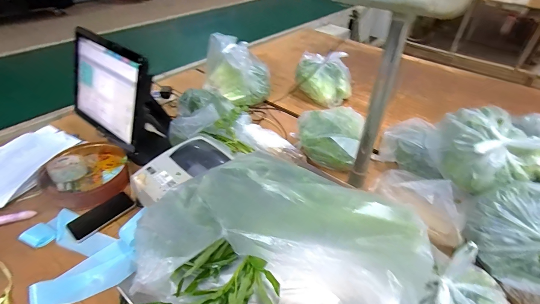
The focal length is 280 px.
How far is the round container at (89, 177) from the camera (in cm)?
85.2
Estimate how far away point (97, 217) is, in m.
0.75
